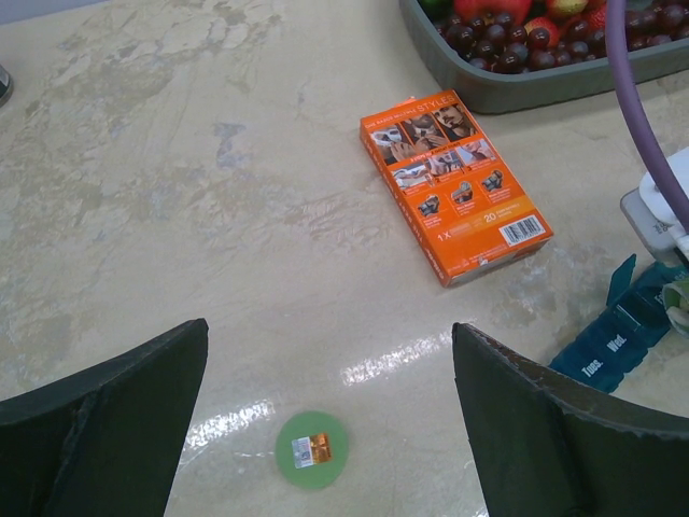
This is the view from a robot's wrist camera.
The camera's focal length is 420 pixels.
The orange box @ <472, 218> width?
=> About 10 centimeters.
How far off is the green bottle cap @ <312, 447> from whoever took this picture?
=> About 29 centimeters.
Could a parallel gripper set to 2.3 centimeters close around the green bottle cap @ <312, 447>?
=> Nope.
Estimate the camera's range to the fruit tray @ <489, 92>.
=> About 38 centimeters.
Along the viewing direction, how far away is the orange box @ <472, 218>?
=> About 35 centimeters.
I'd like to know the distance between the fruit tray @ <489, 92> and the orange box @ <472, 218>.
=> About 13 centimeters.
